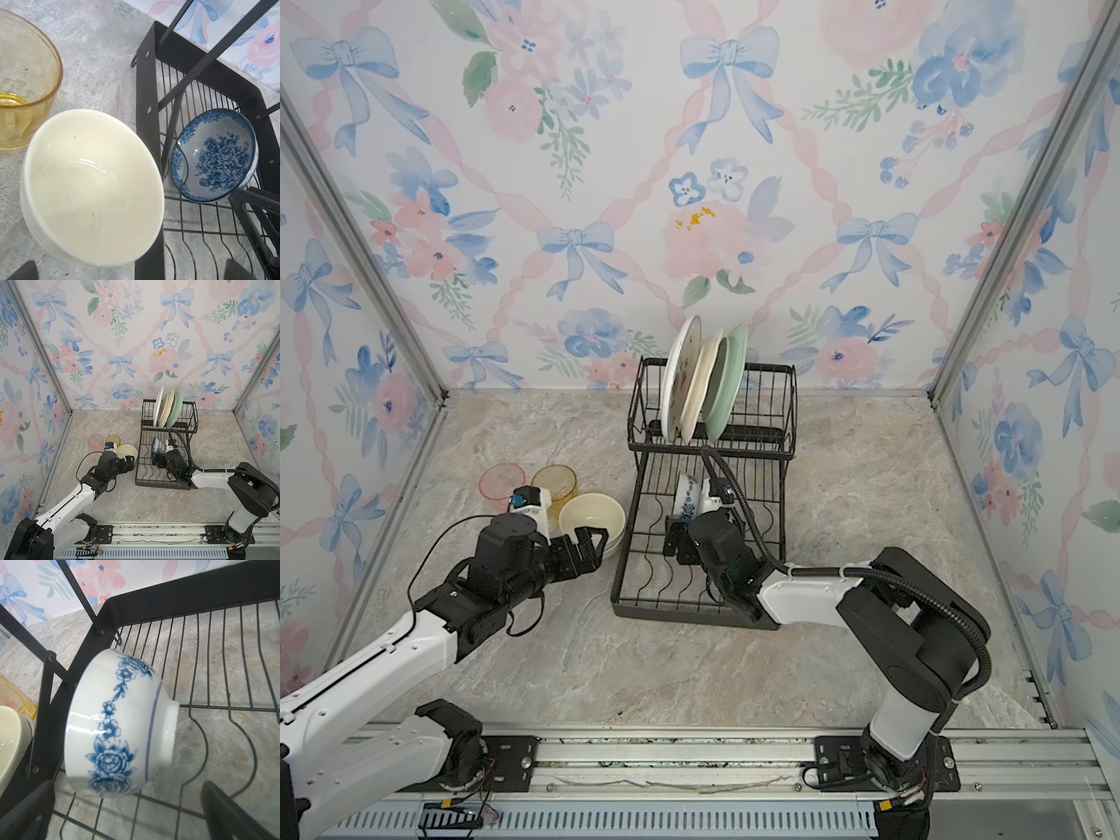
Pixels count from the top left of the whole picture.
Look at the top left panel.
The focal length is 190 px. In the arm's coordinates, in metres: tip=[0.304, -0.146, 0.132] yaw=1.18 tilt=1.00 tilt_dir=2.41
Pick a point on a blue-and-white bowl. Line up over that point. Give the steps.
Blue-and-white bowl: at (213, 155)
Where the gripper would land: (108, 269)
Error right in the picture ≈ 0.178 m
Error up in the picture ≈ 0.136 m
Picture right, in the arm's axes = (cos(yaw), sin(yaw)) = (cos(1.18), sin(1.18)) = (0.381, 0.925)
Picture up, in the arm's axes = (-sin(yaw), cos(yaw)) = (-0.925, 0.381)
Move = error right * picture right + error up * picture up = 0.178 * (0.381, 0.925) + 0.136 * (-0.925, 0.381) = (-0.058, 0.216) m
Goal = tip + move = (0.304, -0.146) + (-0.058, 0.216) = (0.246, 0.070) m
Length of the move = sqrt((-0.058)^2 + 0.216^2) = 0.224 m
Lined up already (within 0.02 m)? 0.224 >= 0.02, so no
